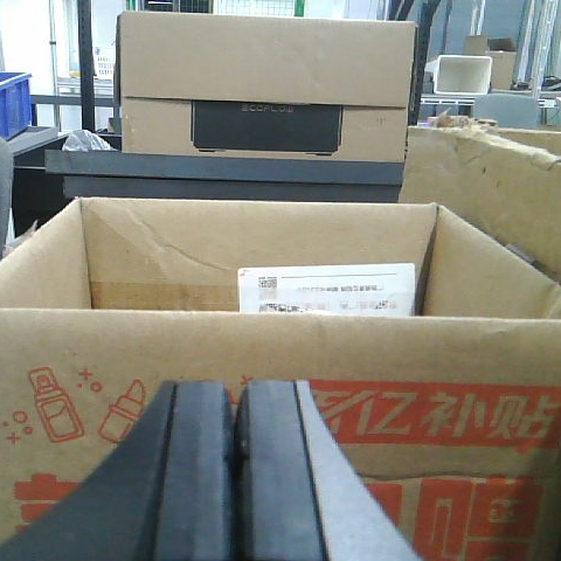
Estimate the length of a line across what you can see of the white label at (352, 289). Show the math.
Actual size ≈ 10.7 cm
Edges: (239, 289), (414, 289)
Apparent size = 414 − 239 = 175 px
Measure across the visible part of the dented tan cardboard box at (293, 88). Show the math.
Actual size ≈ 46.9 cm
Edges: (116, 81), (410, 93)
Apparent size = √((410 − 116)² + (93 − 81)²) = 294 px
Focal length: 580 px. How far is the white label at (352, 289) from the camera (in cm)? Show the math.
Depth = focal length × actual size / apparent size = 580 × 10.7 / 175 = 35.5 cm
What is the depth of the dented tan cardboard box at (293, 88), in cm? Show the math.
Depth = focal length × actual size / apparent size = 580 × 46.9 / 294 = 92.5 cm
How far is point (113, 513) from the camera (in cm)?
6.8
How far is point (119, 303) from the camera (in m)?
0.36
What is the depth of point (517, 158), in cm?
28.9
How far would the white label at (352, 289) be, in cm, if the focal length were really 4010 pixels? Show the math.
Depth = focal length × actual size / apparent size = 4010 × 10.7 / 175 = 245.2 cm
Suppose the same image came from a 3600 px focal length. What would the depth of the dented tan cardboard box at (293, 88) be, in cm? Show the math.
Depth = focal length × actual size / apparent size = 3600 × 46.9 / 294 = 574.3 cm
